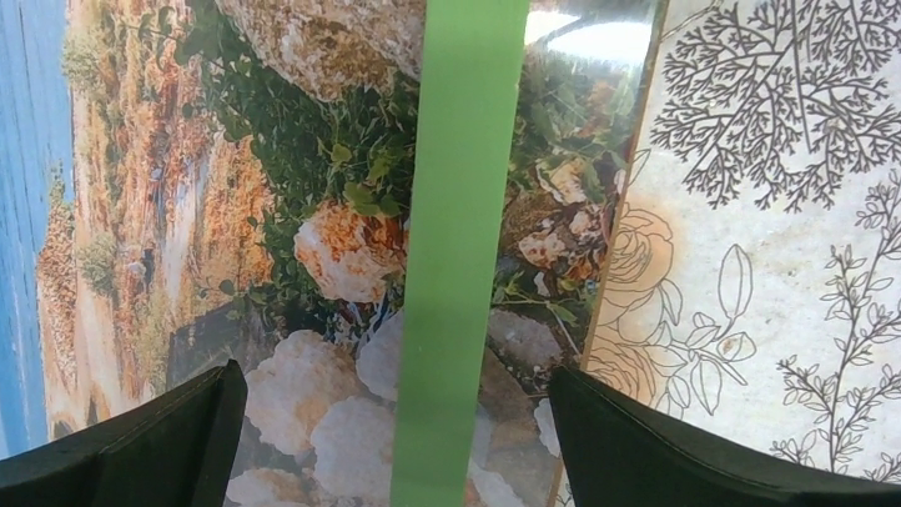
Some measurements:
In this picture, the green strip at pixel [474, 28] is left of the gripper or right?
right
